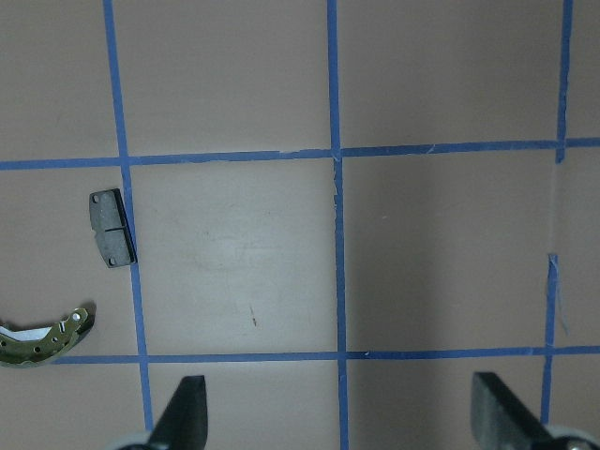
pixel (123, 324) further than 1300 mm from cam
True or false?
false
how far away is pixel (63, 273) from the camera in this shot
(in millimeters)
516 mm
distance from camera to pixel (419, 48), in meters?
0.462 m
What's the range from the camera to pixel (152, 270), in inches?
20.2 in
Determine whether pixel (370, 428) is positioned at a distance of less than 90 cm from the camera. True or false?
true
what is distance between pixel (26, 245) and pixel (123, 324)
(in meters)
0.147 m
